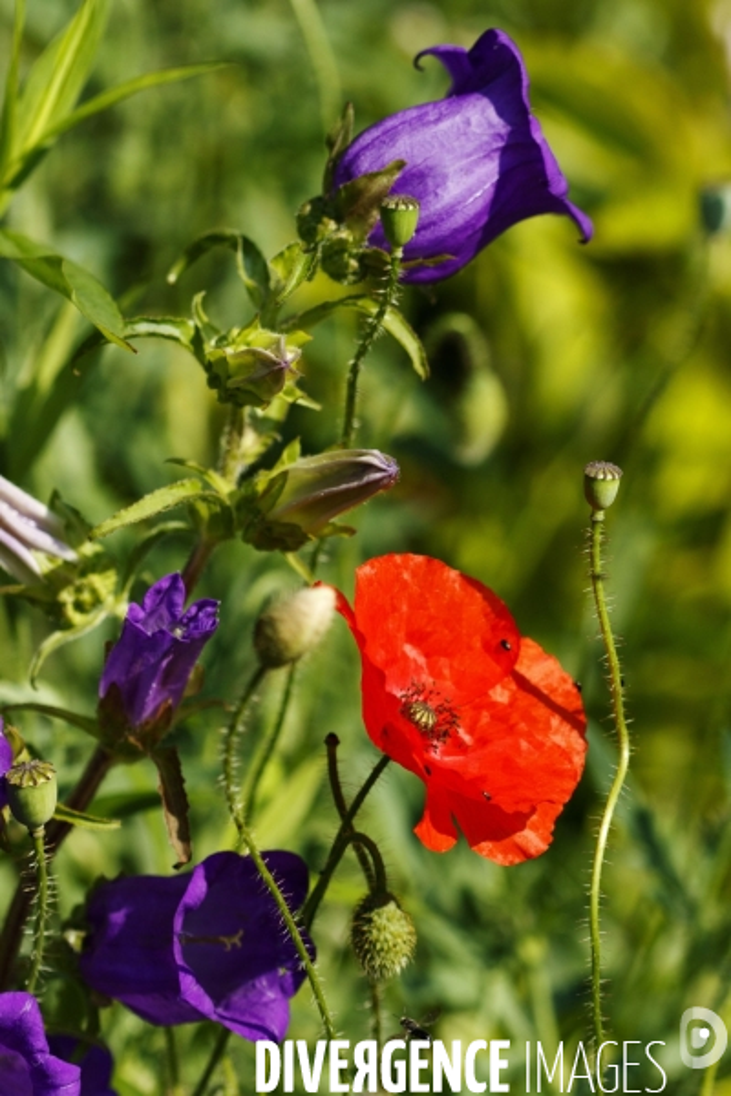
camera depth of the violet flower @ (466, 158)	487 millimetres
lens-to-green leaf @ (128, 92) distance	503 millimetres
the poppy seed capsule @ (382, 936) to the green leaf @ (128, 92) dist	202 millimetres
